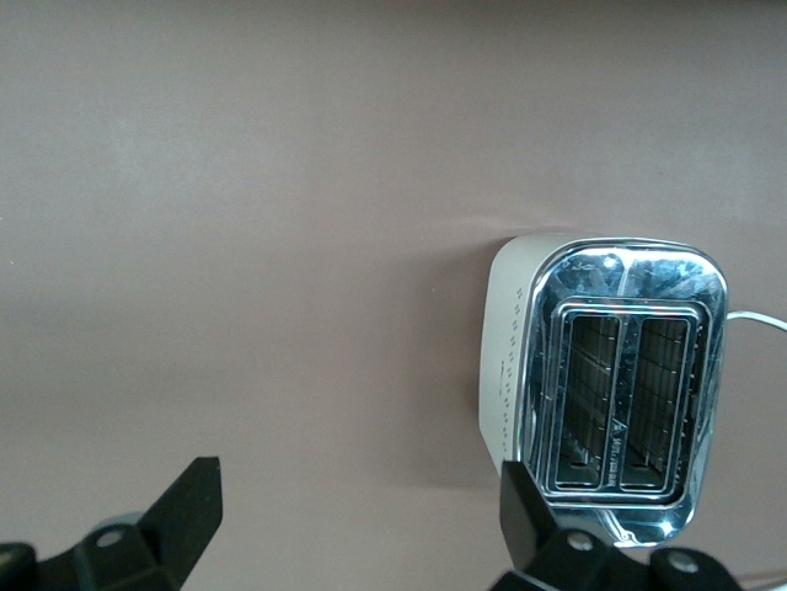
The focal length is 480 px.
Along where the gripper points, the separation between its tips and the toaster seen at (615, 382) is 19 centimeters.
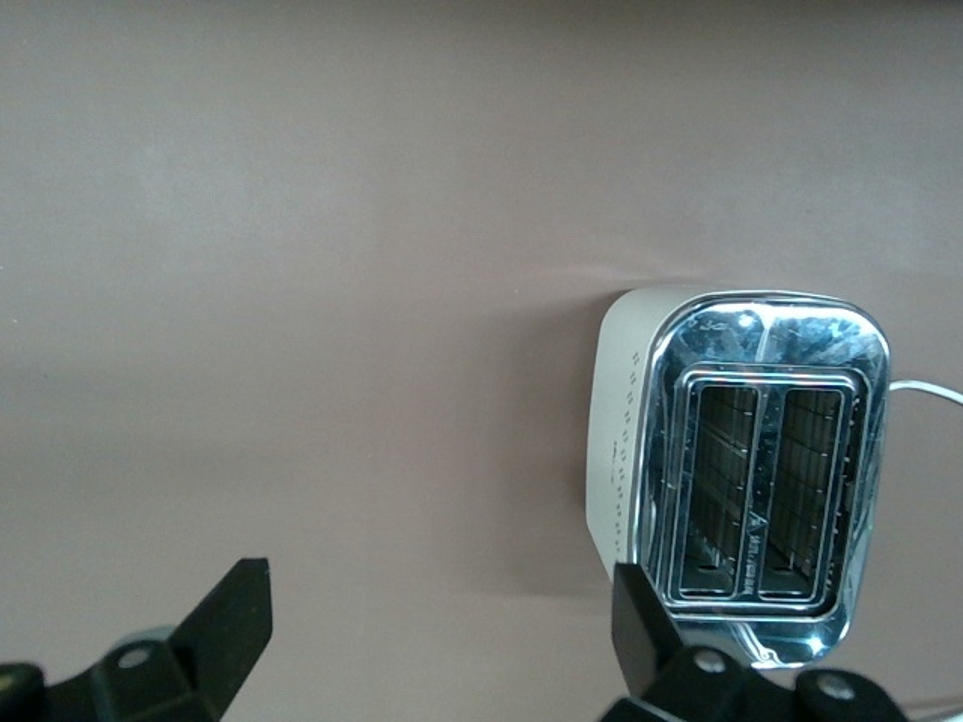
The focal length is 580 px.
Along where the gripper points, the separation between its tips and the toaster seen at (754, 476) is 19 centimeters.
